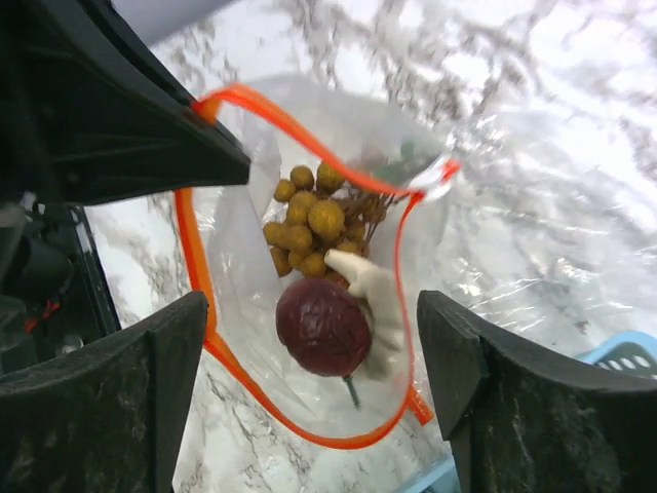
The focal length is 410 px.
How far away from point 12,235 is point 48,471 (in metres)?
0.36

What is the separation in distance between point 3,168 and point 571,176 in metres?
0.42

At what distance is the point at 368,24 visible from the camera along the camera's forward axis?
47.9 centimetres

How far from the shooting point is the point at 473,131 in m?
0.41

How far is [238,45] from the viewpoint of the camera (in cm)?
50.0

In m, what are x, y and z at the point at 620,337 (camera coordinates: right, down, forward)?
(0.187, 0.057, 0.257)

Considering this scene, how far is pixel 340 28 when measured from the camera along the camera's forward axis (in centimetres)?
48.3

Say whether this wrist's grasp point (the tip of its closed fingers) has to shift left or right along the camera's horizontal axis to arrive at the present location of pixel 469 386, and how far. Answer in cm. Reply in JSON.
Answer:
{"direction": "right", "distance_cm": 4.0}

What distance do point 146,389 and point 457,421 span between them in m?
0.08

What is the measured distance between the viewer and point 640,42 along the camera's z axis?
415 mm

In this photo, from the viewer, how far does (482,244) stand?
1.226ft

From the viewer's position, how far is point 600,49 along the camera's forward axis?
1.376ft

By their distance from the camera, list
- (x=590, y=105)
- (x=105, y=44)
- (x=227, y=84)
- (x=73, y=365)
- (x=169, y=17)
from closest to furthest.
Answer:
(x=73, y=365) → (x=105, y=44) → (x=590, y=105) → (x=227, y=84) → (x=169, y=17)

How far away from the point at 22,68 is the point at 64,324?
36.3 cm

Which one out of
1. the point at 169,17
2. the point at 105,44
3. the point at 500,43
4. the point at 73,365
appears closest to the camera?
the point at 73,365

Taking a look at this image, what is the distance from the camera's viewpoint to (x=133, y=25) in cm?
52.9

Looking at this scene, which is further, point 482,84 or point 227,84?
point 227,84

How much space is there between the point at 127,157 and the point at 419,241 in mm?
278

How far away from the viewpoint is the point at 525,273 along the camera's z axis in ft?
1.18

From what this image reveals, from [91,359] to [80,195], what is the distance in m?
0.11

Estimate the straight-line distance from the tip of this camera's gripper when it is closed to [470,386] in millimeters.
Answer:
68

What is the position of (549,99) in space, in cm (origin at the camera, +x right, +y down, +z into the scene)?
(22.5, -15.3, 41.0)

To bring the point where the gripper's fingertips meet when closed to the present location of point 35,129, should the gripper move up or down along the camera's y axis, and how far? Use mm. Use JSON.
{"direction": "up", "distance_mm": 60}

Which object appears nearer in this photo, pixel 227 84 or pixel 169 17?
pixel 227 84

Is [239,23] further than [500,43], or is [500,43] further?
[239,23]

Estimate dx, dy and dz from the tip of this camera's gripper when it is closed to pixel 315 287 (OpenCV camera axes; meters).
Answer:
(-0.002, 0.006, 0.101)

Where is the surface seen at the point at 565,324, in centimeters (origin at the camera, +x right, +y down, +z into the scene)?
(20.0, 6.4, 34.1)
